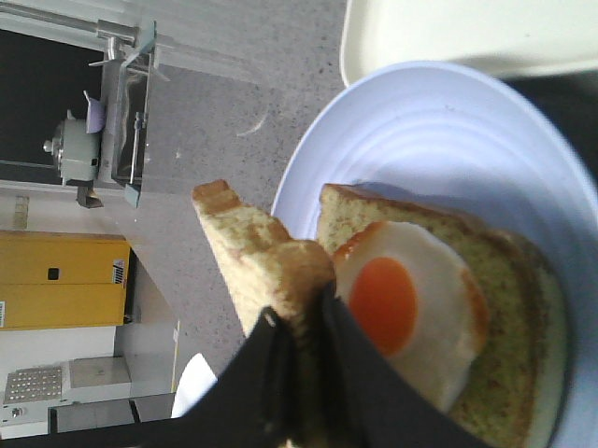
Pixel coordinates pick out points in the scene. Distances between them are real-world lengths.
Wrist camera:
Input: Pixel (206, 135) from pixel (493, 114), distance?
Output: 41.0cm.
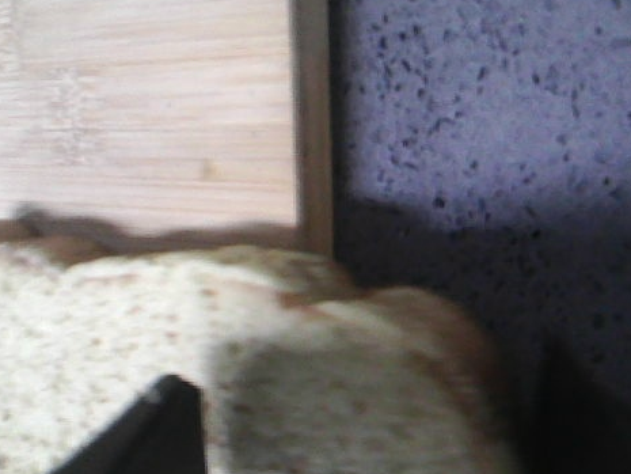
Input: Pixel (620, 207) from pixel (574, 391), distance?
Output: 4.4cm.
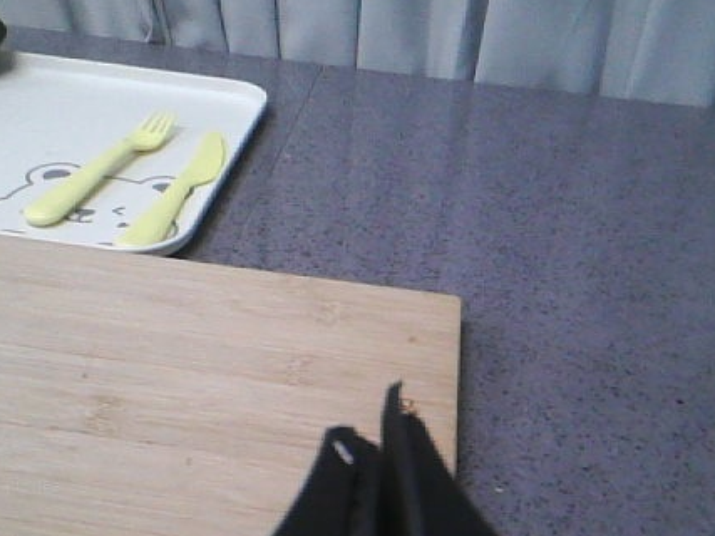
Input: Pixel (102, 141) from pixel (675, 493), distance?
Output: 42.4cm.
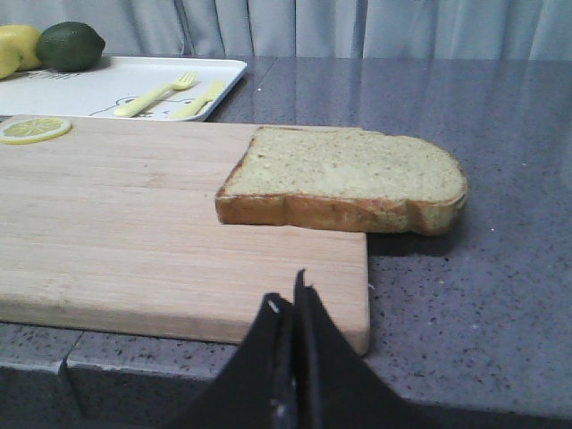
Input: Pixel (440, 319) from pixel (193, 272), distance?
Output: 12.0cm.
